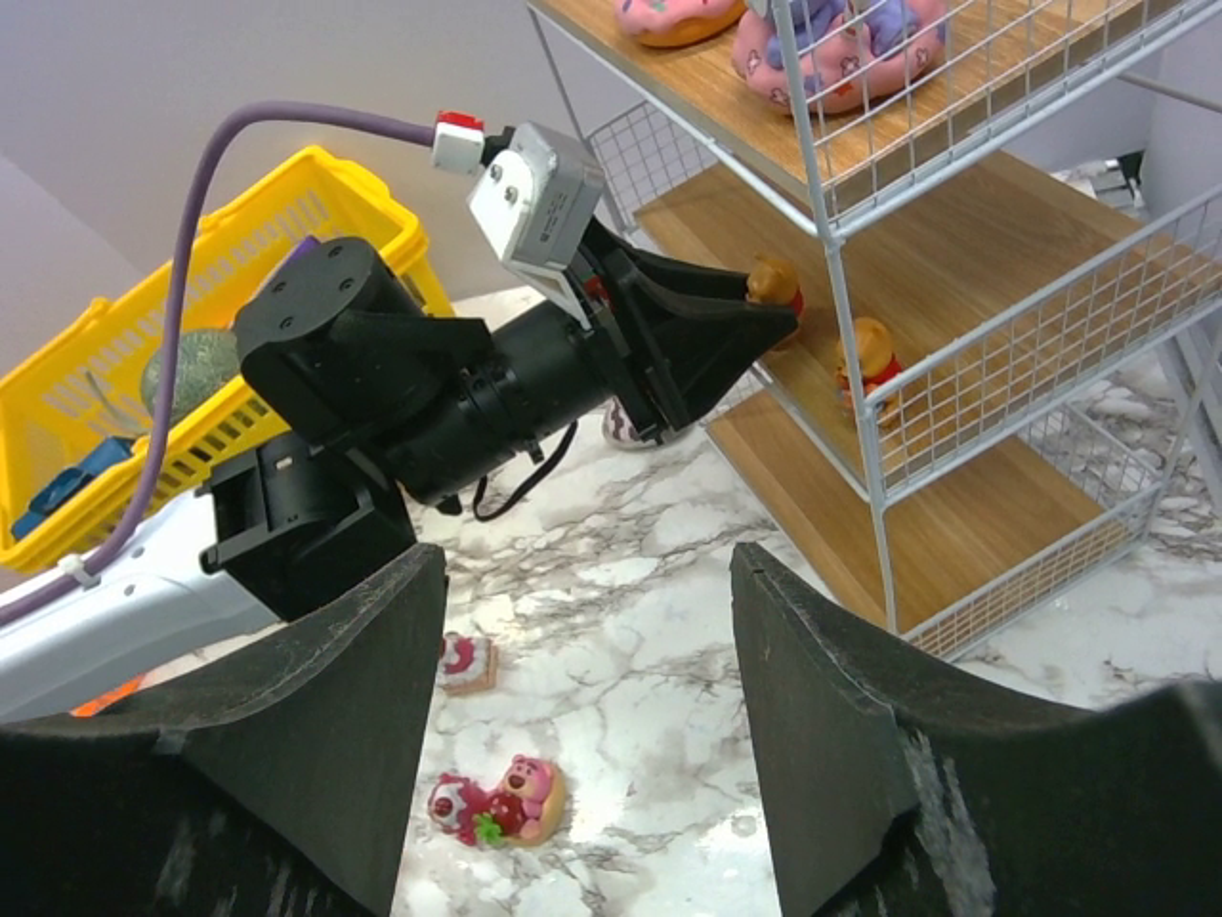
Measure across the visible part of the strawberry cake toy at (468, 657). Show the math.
True size ≈ 4.7 cm
Edge pixels: (464, 692), (471, 637)
Size in the image = √((471 - 464)² + (692 - 637)²) = 55 px
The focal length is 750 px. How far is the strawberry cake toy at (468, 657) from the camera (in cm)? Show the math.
Distance = focal length × true size / size in the image = 750 × 4.7 / 55 = 64.1 cm
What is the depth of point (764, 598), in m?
0.11
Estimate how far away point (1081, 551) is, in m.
0.49
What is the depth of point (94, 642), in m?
0.33
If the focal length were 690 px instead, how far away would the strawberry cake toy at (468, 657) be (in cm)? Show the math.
Distance = focal length × true size / size in the image = 690 × 4.7 / 55 = 59.0 cm
